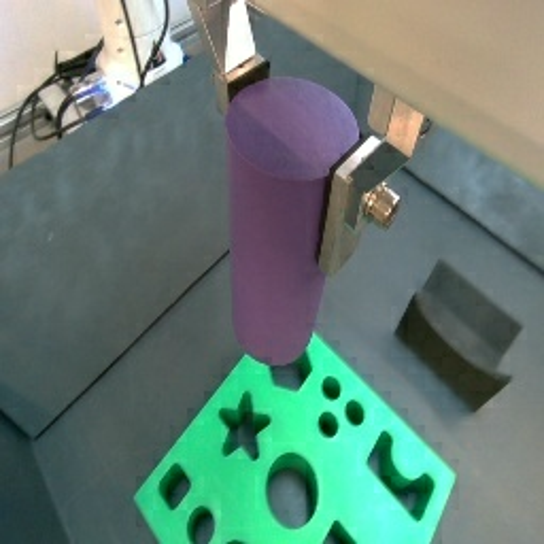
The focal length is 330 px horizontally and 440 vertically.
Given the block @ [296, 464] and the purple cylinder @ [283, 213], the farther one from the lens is the block.
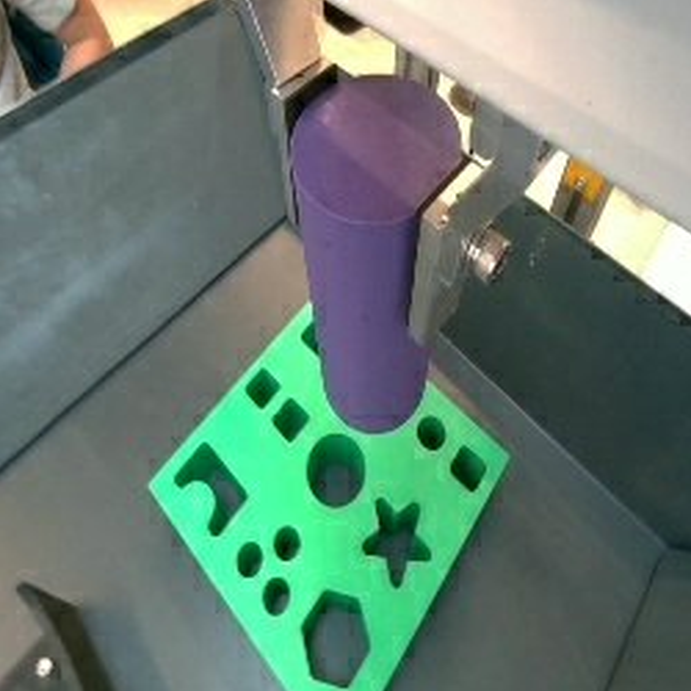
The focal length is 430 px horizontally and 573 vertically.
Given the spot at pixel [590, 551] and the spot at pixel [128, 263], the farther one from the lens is the spot at pixel [128, 263].
